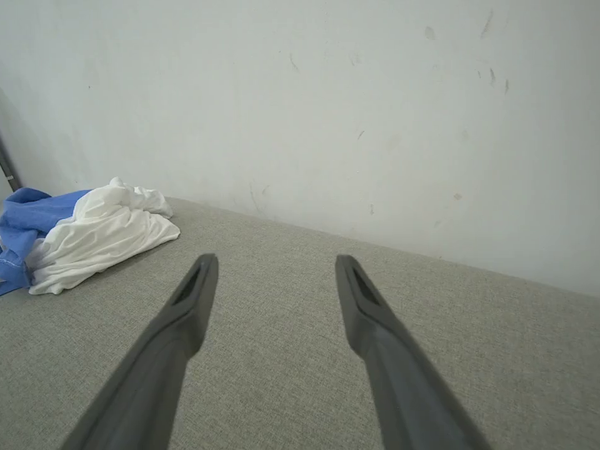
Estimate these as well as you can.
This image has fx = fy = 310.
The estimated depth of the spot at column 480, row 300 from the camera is 32.4 centimeters.
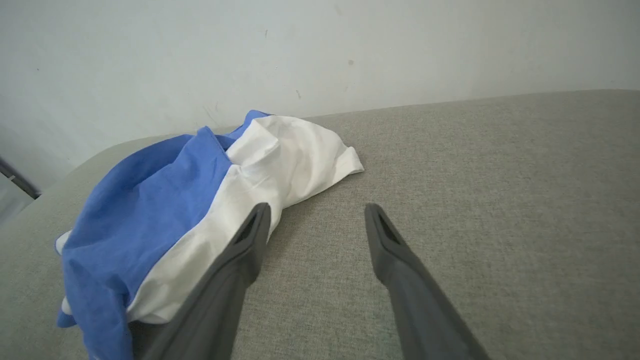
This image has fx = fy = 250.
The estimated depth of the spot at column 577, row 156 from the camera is 21.1 centimeters.
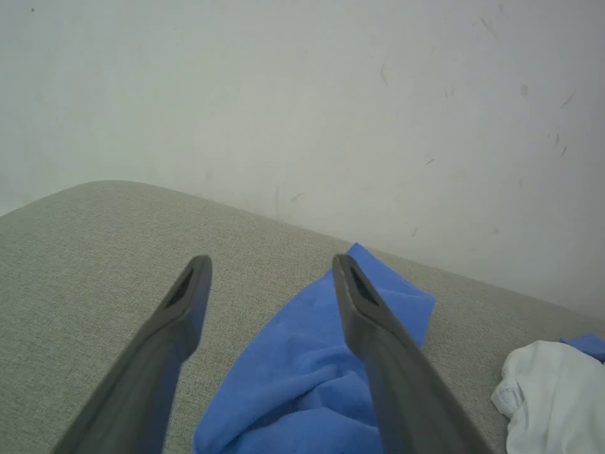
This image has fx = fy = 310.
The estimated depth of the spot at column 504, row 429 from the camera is 23.4 centimeters.
